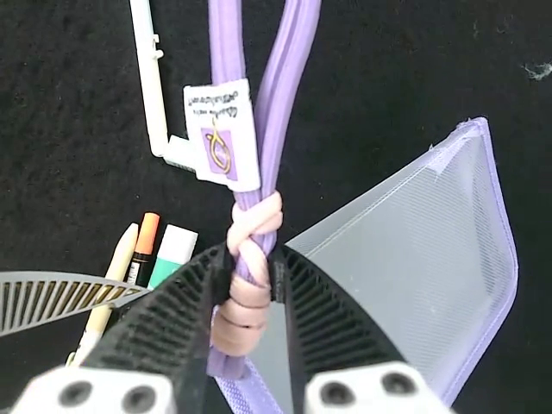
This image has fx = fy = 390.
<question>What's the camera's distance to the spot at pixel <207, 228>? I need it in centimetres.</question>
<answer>About 25.9 cm from the camera.</answer>
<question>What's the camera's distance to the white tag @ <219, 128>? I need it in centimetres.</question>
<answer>About 10.4 cm from the camera.</answer>
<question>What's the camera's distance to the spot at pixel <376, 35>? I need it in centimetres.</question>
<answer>About 28.4 cm from the camera.</answer>
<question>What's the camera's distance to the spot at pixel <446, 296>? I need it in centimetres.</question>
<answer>About 25.3 cm from the camera.</answer>
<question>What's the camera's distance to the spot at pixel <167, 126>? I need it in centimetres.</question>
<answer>About 26.3 cm from the camera.</answer>
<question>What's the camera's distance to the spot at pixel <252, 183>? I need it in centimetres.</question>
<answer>About 10.9 cm from the camera.</answer>
